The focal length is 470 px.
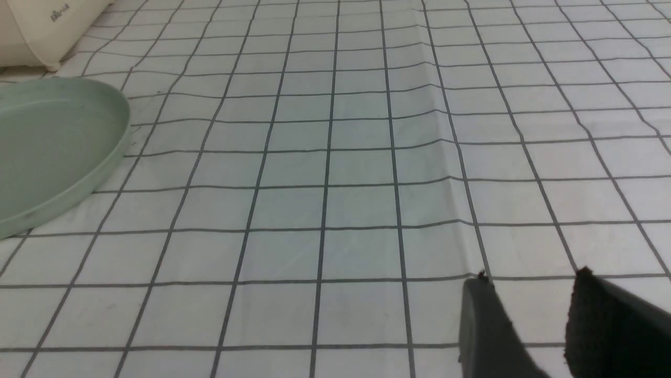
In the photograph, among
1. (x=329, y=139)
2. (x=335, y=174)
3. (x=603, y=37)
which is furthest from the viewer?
(x=603, y=37)

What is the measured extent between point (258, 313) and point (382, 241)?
0.084 metres

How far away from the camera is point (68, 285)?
276mm

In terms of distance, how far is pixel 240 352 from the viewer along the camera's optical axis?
23.9 centimetres

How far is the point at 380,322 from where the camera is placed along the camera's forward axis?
246mm

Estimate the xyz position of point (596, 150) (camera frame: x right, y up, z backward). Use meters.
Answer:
(0.175, 0.033, -0.333)

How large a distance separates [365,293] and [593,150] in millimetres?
197

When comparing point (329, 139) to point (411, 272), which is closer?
point (411, 272)

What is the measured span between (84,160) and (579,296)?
13.98 inches

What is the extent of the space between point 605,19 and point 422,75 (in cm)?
21.3

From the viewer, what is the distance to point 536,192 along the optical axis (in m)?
0.307

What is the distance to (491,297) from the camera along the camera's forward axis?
9.9 cm

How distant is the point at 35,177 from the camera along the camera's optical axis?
0.345 m

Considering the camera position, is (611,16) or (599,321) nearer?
(599,321)

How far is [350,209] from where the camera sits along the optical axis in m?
0.307

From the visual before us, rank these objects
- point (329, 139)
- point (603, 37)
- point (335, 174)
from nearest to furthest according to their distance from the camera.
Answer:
point (335, 174)
point (329, 139)
point (603, 37)

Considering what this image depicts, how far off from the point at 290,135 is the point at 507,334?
0.991ft

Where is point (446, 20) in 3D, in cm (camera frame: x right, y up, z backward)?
(10.6, 18.7, -50.2)

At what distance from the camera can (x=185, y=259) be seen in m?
0.284

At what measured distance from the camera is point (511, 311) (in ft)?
0.808

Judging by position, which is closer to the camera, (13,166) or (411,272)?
(411,272)

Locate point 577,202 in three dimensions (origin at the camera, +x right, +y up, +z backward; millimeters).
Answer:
(145, -3, -298)

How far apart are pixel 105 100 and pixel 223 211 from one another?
0.176 meters
